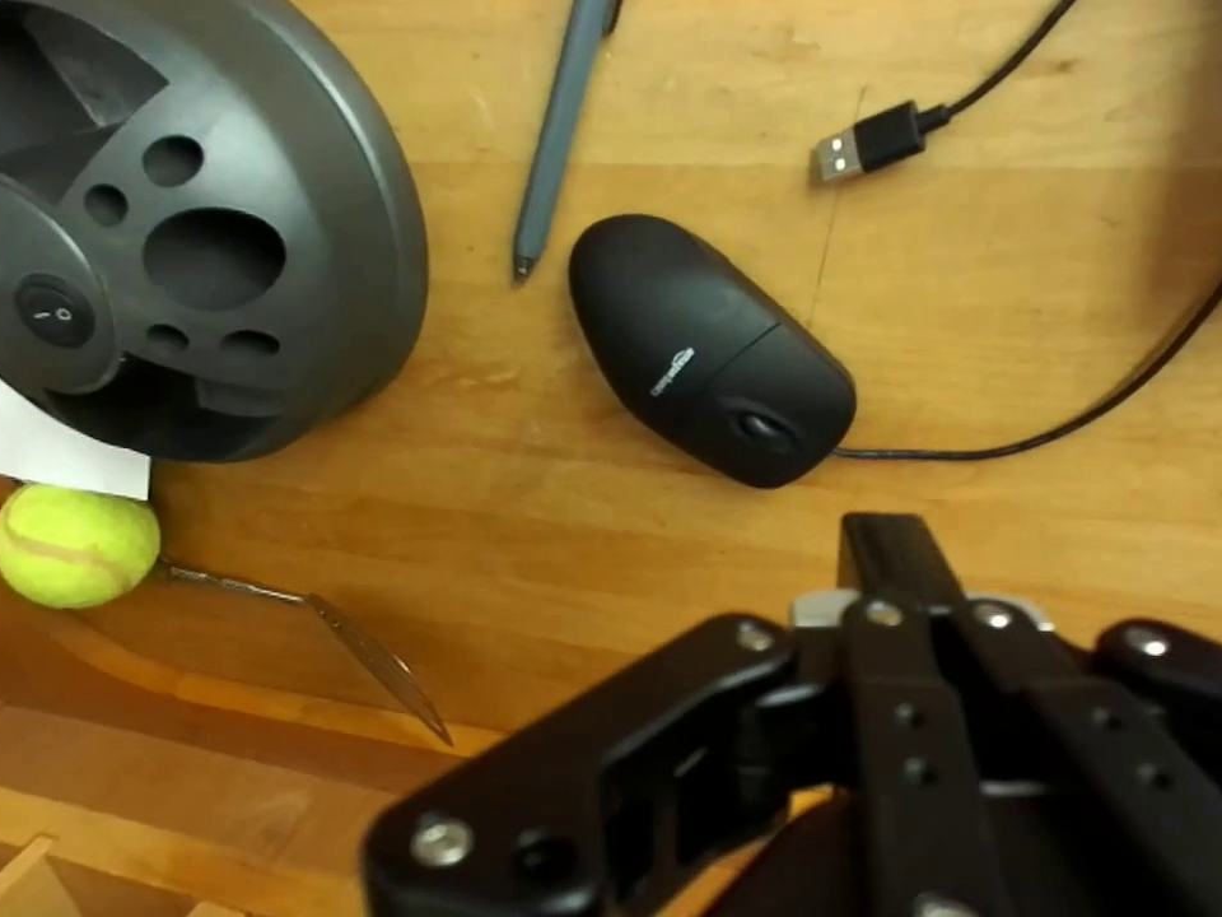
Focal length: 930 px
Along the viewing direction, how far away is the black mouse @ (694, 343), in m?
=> It's 0.287 m away.
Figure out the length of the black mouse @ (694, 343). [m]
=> Roughly 0.105 m.
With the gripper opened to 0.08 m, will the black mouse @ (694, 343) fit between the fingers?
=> yes
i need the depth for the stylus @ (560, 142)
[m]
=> Looks like 0.289 m.
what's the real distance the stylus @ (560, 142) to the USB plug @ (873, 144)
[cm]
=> Roughly 9.7 cm in a straight line.
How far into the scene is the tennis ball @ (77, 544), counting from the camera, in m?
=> I'd say 0.408 m.
